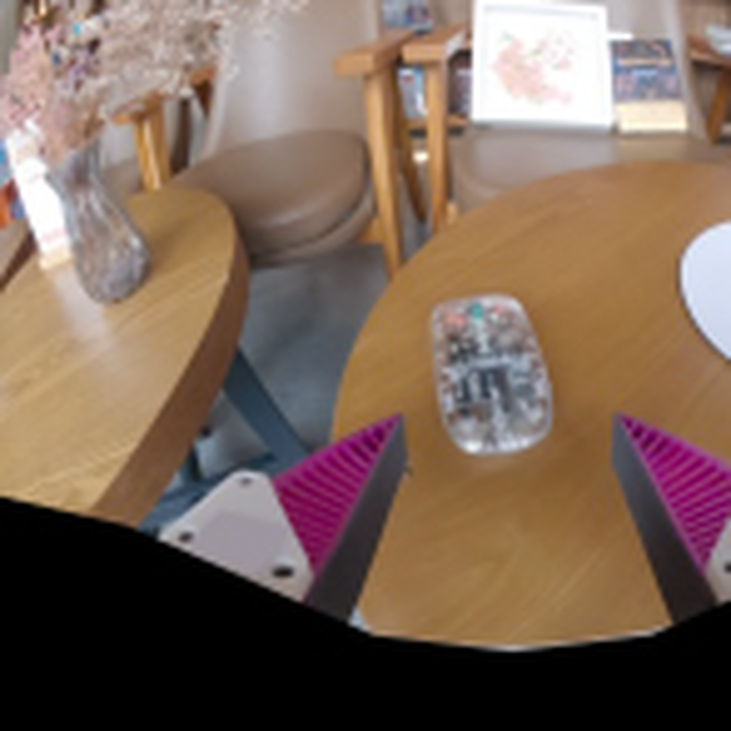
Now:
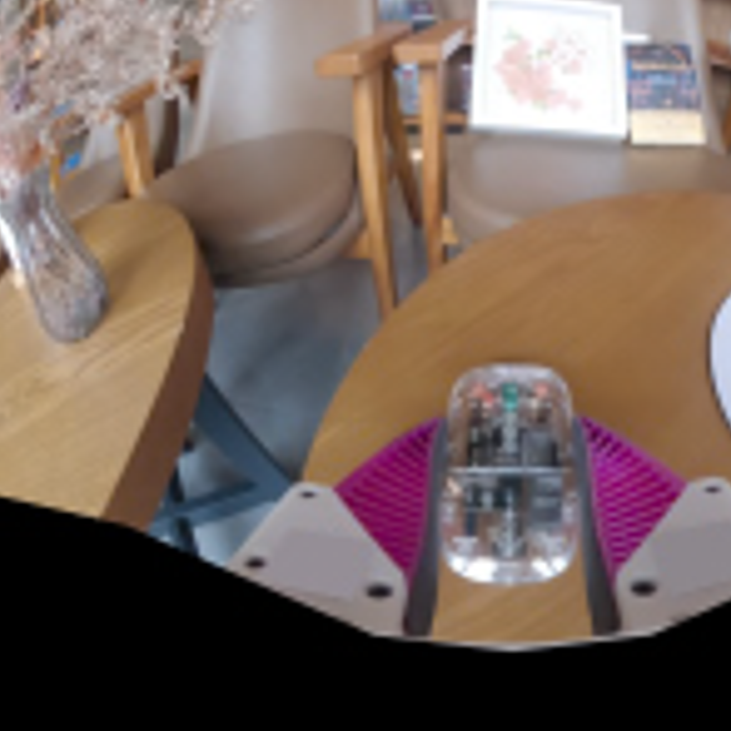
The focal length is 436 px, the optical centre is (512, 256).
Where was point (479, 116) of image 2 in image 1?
[479, 112]
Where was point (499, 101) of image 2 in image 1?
[497, 98]
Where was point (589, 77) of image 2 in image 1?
[578, 73]
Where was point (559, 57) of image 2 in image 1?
[550, 55]
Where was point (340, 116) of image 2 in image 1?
[350, 116]
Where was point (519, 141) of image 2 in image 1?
[516, 133]
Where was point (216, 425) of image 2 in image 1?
[244, 396]
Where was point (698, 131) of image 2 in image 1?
[680, 119]
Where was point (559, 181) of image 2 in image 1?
[553, 164]
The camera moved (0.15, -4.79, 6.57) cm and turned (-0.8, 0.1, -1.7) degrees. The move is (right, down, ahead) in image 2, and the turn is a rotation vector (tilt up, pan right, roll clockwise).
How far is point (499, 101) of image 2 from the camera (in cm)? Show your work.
Match in image 1: (497, 98)
Lens distortion: too large to triangulate
Depth by eye ~ 77.9 cm
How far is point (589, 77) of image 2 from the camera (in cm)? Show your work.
Match in image 1: (578, 73)
Lens distortion: too large to triangulate
Depth by eye ~ 78.4 cm
